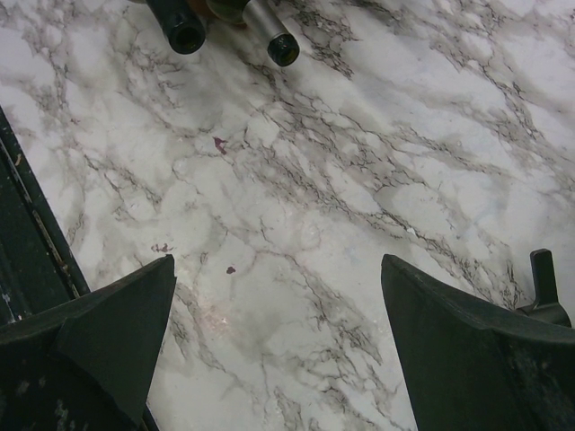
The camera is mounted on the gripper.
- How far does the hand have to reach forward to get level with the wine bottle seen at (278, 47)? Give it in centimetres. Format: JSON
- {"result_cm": 25.3}
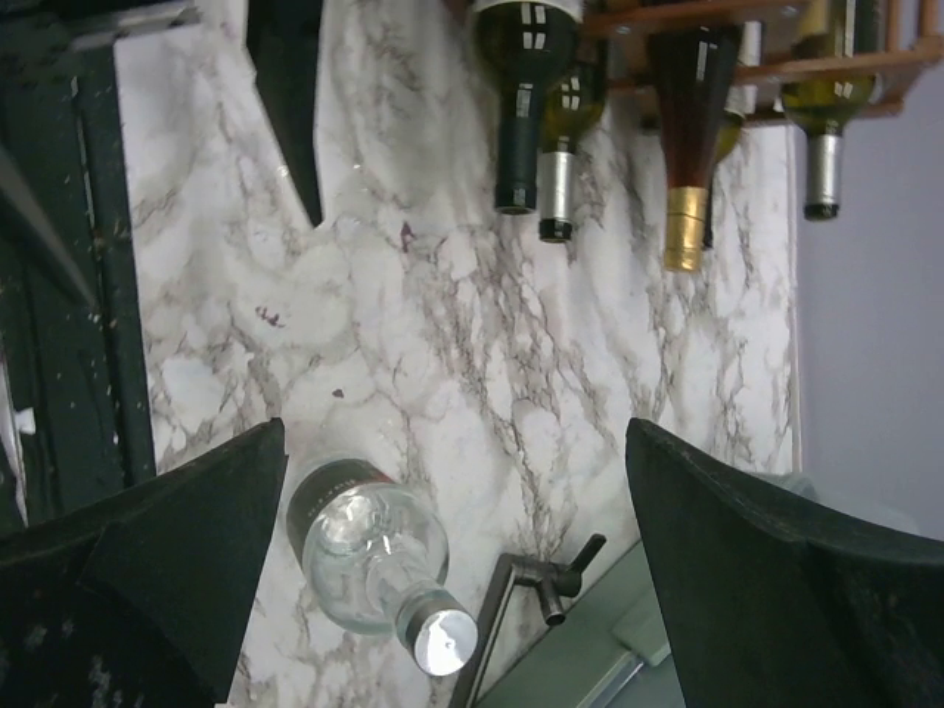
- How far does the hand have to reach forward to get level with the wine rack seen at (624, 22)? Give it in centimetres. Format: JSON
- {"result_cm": 35.1}
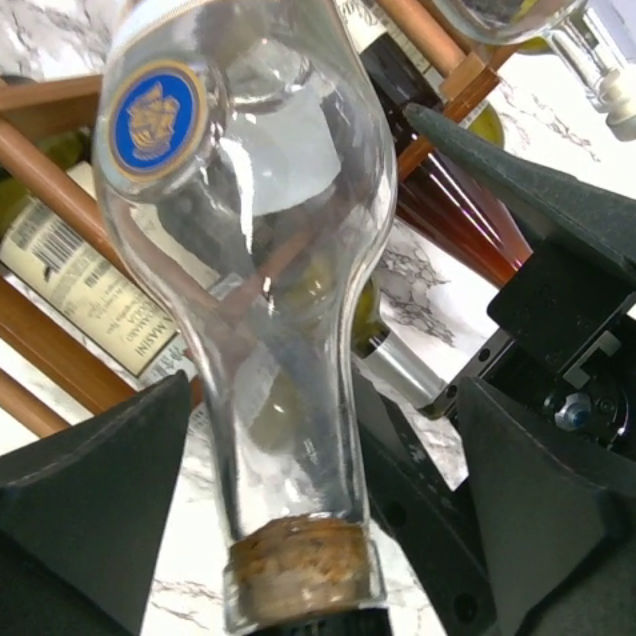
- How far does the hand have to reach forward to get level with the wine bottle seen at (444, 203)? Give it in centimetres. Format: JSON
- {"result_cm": 16.5}
